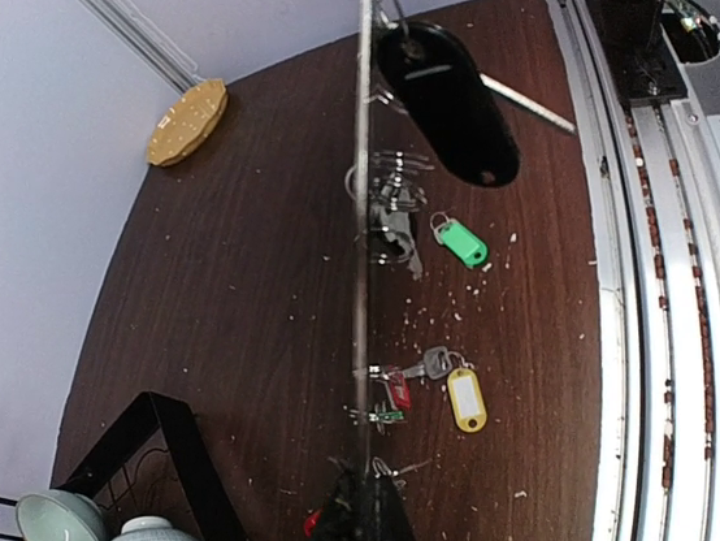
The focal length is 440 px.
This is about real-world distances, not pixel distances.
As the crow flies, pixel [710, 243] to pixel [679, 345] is 8.4 centimetres.
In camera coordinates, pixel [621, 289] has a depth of 28.2 centimetres.
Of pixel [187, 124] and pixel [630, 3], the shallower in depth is pixel [630, 3].
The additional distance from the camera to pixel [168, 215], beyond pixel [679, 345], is 37.7 centimetres.
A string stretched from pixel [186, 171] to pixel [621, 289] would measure 62.2 centimetres.
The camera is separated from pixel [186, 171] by 65.1 centimetres.
